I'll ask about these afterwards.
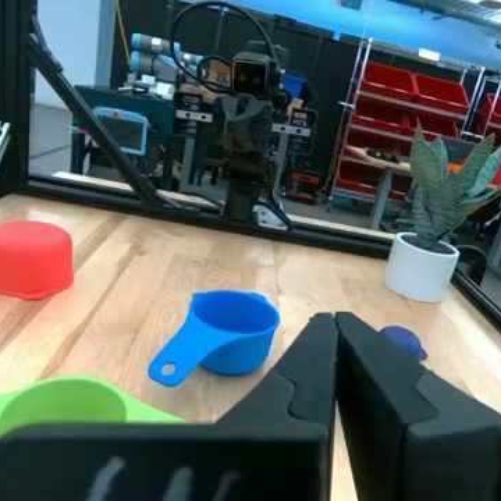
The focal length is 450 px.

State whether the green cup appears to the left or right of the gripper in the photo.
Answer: left
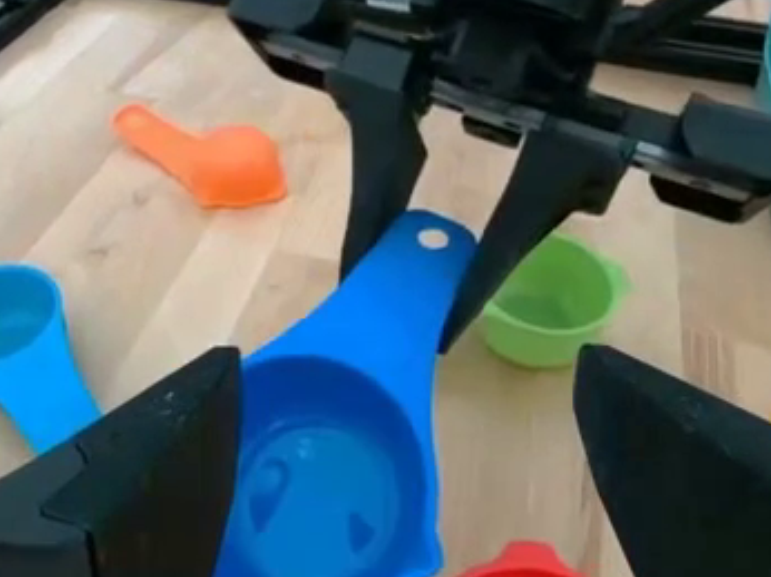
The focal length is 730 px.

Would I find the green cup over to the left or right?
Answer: right
